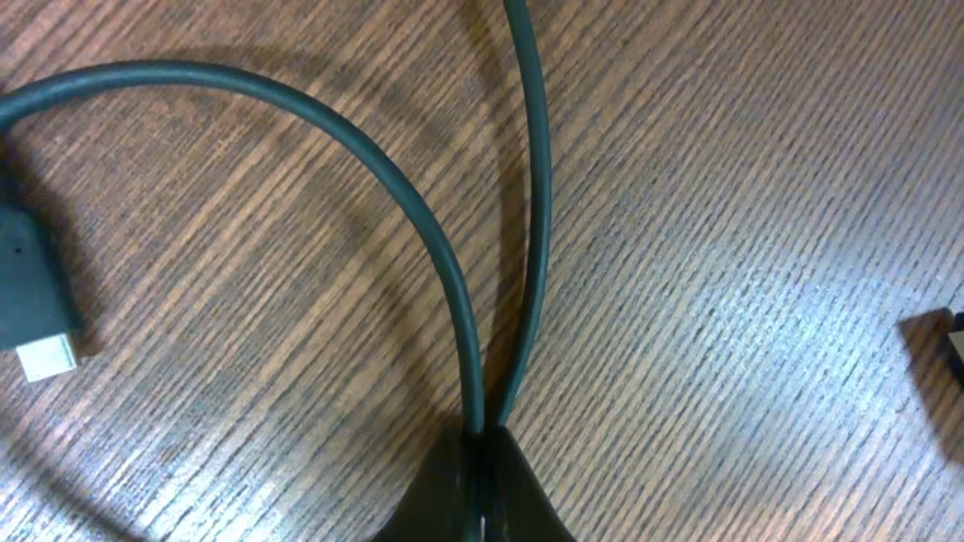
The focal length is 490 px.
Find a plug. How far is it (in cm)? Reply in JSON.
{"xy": [38, 307], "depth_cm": 8.6}
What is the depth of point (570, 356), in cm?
10.4
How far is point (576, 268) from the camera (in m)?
0.104
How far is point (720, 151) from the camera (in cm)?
11.0
